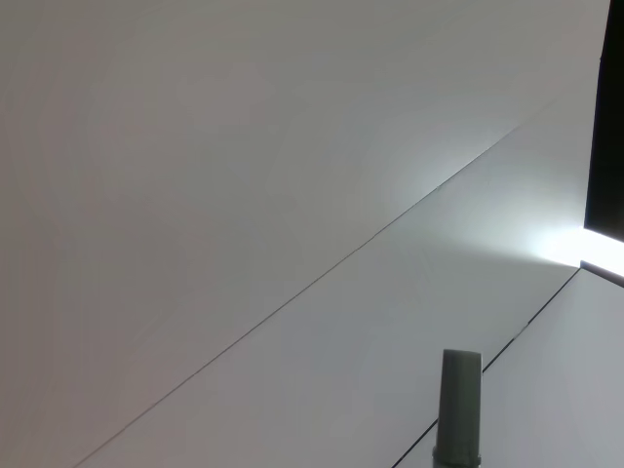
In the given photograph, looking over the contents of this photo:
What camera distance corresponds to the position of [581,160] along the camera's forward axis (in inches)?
38.96

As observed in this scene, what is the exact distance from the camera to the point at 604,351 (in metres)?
1.010

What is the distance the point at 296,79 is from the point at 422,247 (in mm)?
321

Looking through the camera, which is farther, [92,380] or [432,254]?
[432,254]

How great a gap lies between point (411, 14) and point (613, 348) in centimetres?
72.4

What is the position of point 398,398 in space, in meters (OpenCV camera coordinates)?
(0.131, 0.228, 0.839)

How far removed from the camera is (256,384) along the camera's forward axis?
621 millimetres

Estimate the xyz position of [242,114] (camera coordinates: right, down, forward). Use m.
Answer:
(-0.052, -0.101, 0.490)

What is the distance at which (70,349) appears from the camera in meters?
0.457

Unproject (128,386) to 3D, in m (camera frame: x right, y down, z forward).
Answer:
(-0.150, 0.127, 0.506)

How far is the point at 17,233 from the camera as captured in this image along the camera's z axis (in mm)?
400

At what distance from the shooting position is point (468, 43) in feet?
2.176

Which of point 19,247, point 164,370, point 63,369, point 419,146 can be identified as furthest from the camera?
point 419,146

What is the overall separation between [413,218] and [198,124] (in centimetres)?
33.7

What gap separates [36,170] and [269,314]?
27.8cm

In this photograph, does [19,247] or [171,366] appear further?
[171,366]

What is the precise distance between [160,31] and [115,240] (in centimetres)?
15.6

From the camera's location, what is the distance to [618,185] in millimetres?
3404

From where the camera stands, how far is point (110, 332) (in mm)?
477

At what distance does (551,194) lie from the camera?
95.9 centimetres

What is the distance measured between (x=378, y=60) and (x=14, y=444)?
45.5 centimetres

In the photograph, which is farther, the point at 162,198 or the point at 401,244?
the point at 401,244

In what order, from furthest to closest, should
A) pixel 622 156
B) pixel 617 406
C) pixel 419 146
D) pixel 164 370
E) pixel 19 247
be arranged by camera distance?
pixel 622 156 > pixel 617 406 > pixel 419 146 > pixel 164 370 > pixel 19 247
